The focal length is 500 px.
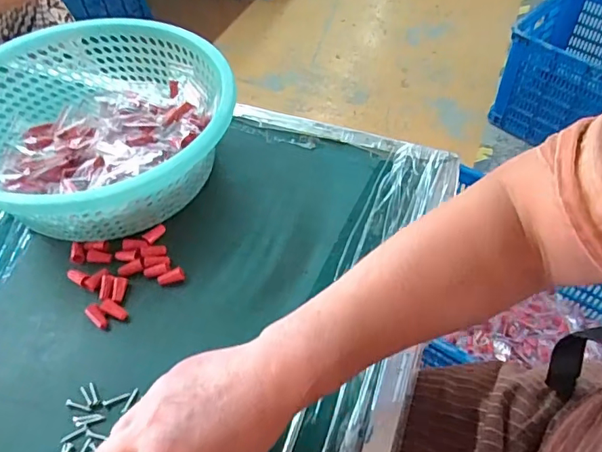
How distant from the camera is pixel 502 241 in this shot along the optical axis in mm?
319

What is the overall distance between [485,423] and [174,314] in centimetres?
28.1

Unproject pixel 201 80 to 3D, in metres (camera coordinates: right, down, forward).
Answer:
(-0.110, -0.162, 0.554)

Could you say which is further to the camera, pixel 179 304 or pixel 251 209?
pixel 251 209

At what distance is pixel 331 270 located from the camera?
18.77 inches

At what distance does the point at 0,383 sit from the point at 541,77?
61.77 inches

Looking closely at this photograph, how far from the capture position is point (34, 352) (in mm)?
449

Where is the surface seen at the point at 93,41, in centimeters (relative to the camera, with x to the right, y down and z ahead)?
(-23.9, -21.3, 57.7)

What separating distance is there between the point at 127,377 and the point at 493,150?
4.889 ft

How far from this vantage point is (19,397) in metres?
0.426

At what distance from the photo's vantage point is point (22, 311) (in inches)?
18.72

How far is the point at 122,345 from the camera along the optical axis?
44.7 centimetres

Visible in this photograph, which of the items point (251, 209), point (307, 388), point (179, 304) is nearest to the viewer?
point (307, 388)

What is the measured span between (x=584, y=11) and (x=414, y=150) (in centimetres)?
147.7

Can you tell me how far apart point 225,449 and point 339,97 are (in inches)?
64.08

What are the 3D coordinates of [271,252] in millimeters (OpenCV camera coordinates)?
(-28, 25, 491)

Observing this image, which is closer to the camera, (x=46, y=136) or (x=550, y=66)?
(x=46, y=136)

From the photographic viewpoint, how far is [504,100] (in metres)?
1.652

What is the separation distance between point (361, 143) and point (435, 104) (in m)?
1.140

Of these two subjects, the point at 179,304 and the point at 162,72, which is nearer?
the point at 179,304

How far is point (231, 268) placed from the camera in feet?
1.583

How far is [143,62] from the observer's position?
0.594 m

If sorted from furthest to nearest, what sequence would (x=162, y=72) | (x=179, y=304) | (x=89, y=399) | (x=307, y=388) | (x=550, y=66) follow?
(x=550, y=66)
(x=162, y=72)
(x=179, y=304)
(x=89, y=399)
(x=307, y=388)
